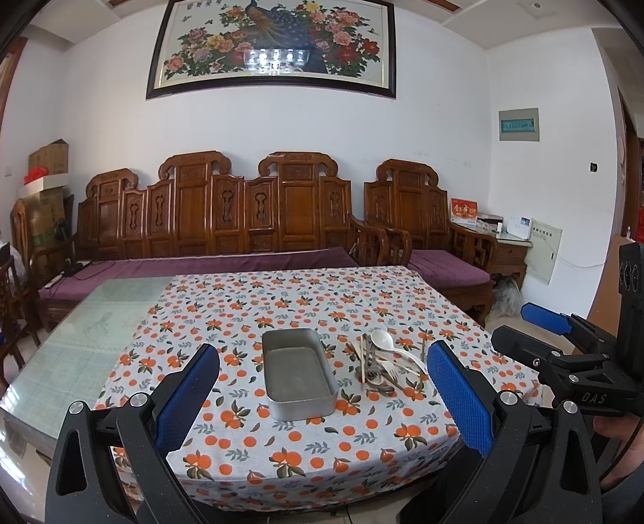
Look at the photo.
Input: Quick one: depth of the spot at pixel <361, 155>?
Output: Estimated at 1.72 m.
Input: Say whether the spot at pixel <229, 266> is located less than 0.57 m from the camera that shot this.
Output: no
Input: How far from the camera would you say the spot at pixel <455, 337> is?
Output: It's roughly 0.62 m from the lens.
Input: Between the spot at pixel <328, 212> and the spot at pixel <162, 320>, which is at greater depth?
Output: The more distant is the spot at pixel <328, 212>.
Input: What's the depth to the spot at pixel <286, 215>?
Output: Maybe 1.65 m.
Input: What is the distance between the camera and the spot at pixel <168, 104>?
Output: Roughly 1.33 m.
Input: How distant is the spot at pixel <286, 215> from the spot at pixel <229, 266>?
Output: That's roughly 0.51 m.
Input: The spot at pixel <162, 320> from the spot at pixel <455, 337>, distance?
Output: Estimated: 0.83 m.
